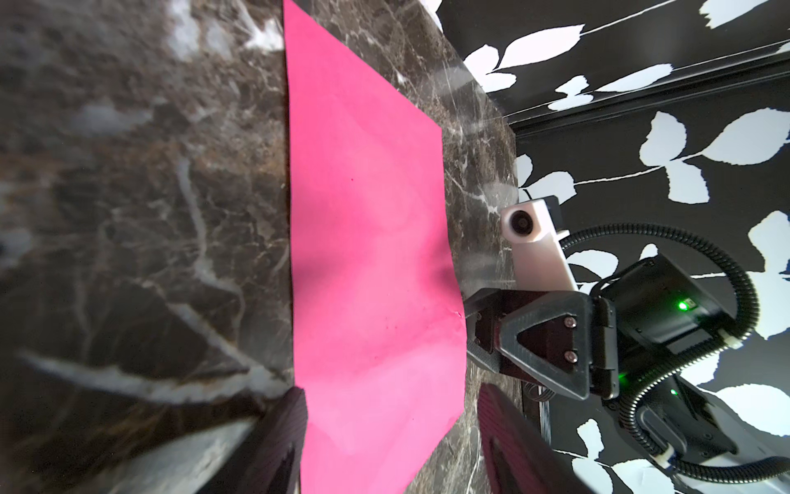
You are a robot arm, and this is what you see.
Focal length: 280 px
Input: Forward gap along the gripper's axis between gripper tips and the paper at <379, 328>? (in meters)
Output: 0.043 m.
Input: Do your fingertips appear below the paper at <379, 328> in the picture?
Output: Yes.
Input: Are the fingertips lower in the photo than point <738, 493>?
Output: No.
